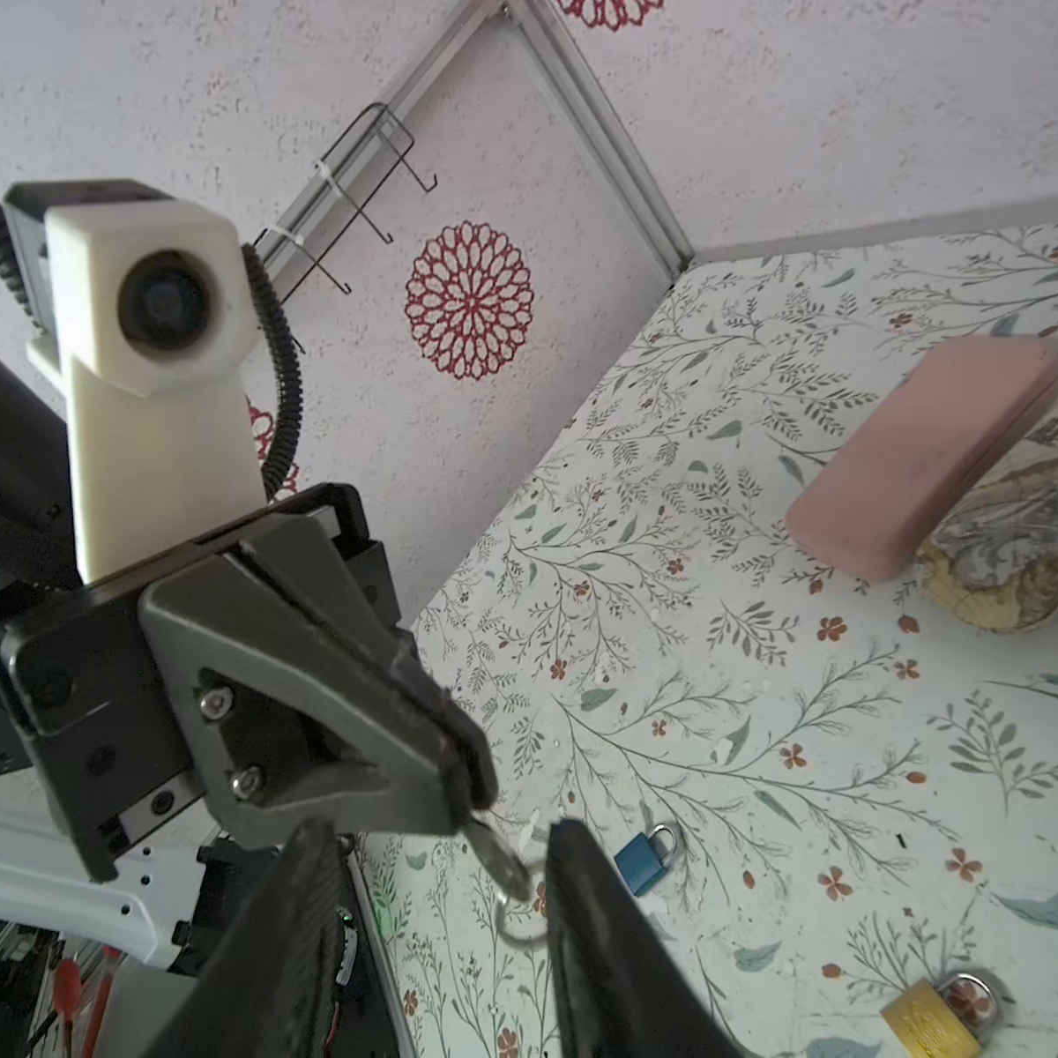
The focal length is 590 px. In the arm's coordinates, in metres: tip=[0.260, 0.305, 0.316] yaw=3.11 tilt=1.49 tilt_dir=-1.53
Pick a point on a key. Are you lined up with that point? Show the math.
Key: pixel (485, 847)
Going straight down, the gripper lands at: (506, 896)
Error right in the picture ≈ 0.000 m
Error up in the picture ≈ 0.006 m
Picture right, in the arm's axes = (cos(yaw), sin(yaw)) = (cos(3.11), sin(3.11)) = (-1.000, 0.032)
Picture up, in the arm's axes = (-sin(yaw), cos(yaw)) = (-0.032, -1.000)
Move = error right · picture right + error up · picture up = 0.000 · (-1.000, 0.032) + 0.006 · (-0.032, -1.000) = (0.000, -0.006) m
Target = tip + move = (0.260, 0.305) + (0.000, -0.006) = (0.260, 0.299) m
Distance to move = √(0.000² + (-0.006)²) = 0.006 m
Lined up (within 0.02 m)? 0.006 < 0.02, so yes
